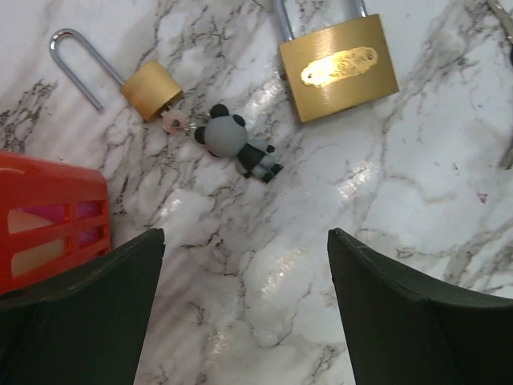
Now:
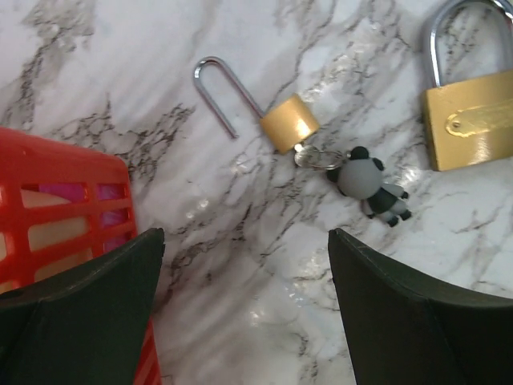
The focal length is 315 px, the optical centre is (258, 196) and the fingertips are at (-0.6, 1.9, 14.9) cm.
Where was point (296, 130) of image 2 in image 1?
[158, 95]
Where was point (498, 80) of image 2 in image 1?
[345, 29]
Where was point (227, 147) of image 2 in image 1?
[95, 121]
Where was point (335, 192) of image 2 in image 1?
[208, 155]
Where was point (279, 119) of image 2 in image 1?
[139, 85]
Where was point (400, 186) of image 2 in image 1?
[270, 142]
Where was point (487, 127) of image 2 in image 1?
[340, 75]
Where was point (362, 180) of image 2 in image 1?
[226, 137]
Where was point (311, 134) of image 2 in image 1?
[174, 98]
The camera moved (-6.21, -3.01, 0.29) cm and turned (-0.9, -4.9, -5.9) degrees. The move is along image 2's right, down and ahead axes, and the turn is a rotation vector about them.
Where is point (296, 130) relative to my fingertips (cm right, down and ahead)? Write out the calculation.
Same point in image 1: (158, 95)
Lens distortion: small
With the camera's turn undone = (158, 95) rotated by (0.9, 4.9, 5.9) degrees = (197, 84)
Parallax in x = 197 − 296 = -99 px
Pixels from centre = 197 − 258 = -61 px
Depth = (focal length × move right − pixels from centre × move ahead) / parallax = (315 × (-6.21) − (-61) × 0.29) / (-99) = (-1956.15 − (-17.69)) / (-99) = -1938.46 / (-99) = 19.6 cm
Right of the camera = (x − centre x) × depth / focal length = (296 − 258) × 19.6 / 315 = 2.4 cm
Down from the camera = (y − centre y) × depth / focal length = (130 − 196) × 19.6 / 315 = -4.1 cm
From the fingertips = (right, down, depth) − fingertips = (2.4, -4.1, 19.6) − (-0.6, 1.9, 14.9) = (3.0, -6.0, 4.7) cm
Would closing now pinch that exact spot? no
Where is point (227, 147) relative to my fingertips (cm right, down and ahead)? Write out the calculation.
Same point in image 1: (95, 121)
Lens distortion: small
With the camera's turn undone = (95, 121) rotated by (0.9, 4.9, 5.9) degrees = (136, 104)
Parallax in x = 136 − 227 = -91 px
Pixels from centre = 136 − 258 = -122 px
Depth = (focal length × move right − pixels from centre × move ahead) / parallax = (315 × (-6.21) − (-122) × 0.29) / (-91) = (-1956.15 − (-35.38)) / (-91) = -1920.77 / (-91) = 21.1 cm
Right of the camera = (x − centre x) × depth / focal length = (227 − 258) × 21.1 / 315 = -2.1 cm
Down from the camera = (y − centre y) × depth / focal length = (147 − 196) × 21.1 / 315 = -3.3 cm
From the fingertips = (right, down, depth) − fingertips = (-2.1, -3.3, 21.1) − (-0.6, 1.9, 14.9) = (-1.5, -5.2, 6.2) cm
Would closing now pinch that exact spot? no
